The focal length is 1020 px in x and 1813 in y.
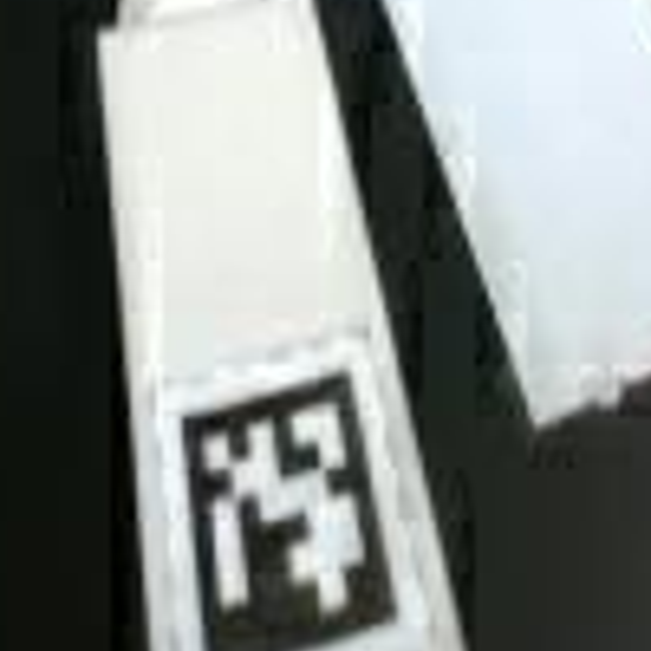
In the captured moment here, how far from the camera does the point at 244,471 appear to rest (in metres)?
0.11

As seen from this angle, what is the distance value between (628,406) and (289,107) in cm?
5.9

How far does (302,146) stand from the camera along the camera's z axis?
13.2 cm

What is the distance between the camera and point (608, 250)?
0.17 m

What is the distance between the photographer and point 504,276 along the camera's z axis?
0.542ft

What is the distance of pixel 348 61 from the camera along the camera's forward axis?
0.19 metres

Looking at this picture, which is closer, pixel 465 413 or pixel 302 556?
pixel 302 556

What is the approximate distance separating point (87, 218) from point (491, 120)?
70mm

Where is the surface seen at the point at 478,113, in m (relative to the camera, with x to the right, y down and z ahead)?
(0.027, -0.021, 0.181)

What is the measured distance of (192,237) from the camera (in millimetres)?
125

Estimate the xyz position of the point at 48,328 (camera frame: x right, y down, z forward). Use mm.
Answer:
(-43, 0, 160)

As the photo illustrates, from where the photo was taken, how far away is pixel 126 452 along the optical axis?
150mm

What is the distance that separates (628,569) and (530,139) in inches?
2.03

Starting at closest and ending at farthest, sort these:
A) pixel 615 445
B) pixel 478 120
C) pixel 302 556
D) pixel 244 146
pixel 302 556
pixel 244 146
pixel 615 445
pixel 478 120

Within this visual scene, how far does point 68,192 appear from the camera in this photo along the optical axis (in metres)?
0.17

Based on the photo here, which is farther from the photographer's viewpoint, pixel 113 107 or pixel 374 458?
pixel 113 107

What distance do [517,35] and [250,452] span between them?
98mm

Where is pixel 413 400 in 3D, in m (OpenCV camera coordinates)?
(0.013, 0.006, 0.155)

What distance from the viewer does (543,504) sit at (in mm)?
148

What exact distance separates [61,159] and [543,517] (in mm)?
87

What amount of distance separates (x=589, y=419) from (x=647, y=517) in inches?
0.47

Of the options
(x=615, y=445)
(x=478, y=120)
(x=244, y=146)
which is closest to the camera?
(x=244, y=146)

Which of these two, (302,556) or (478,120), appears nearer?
(302,556)
